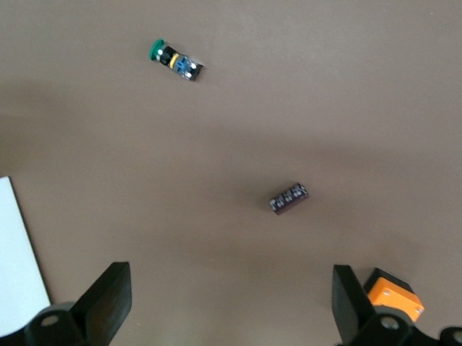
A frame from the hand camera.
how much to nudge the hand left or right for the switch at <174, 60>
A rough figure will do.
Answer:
Should be 12 cm left.
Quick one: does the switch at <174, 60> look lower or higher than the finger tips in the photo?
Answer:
The switch at <174, 60> is higher in the photo.
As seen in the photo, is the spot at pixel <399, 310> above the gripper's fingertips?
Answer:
No.
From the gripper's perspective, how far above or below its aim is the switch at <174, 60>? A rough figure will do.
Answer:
Jog 15 cm up.
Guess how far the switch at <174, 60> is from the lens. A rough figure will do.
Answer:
Around 54 cm.
